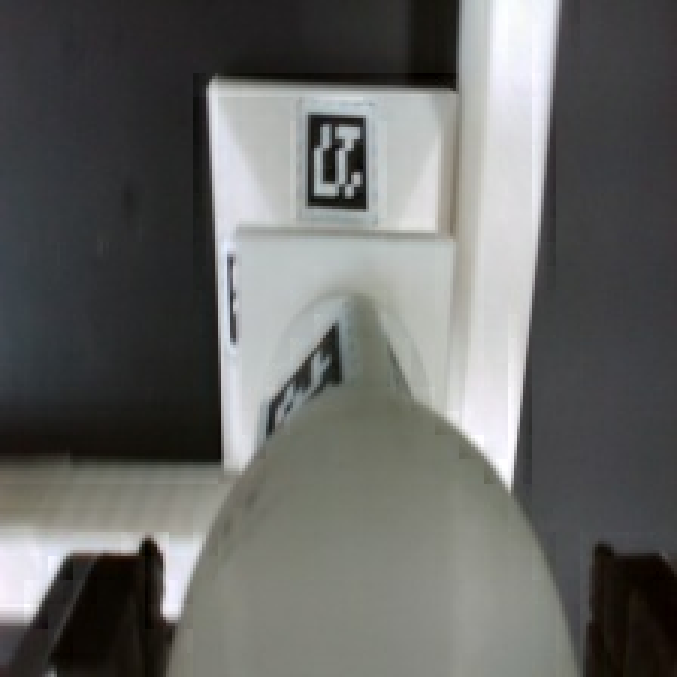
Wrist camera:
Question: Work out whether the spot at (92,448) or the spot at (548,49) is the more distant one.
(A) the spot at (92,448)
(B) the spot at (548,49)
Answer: (A) the spot at (92,448)

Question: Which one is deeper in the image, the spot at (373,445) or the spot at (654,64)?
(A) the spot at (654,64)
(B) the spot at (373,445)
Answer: (A) the spot at (654,64)

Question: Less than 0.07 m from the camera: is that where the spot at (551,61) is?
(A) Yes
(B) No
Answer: (B) No

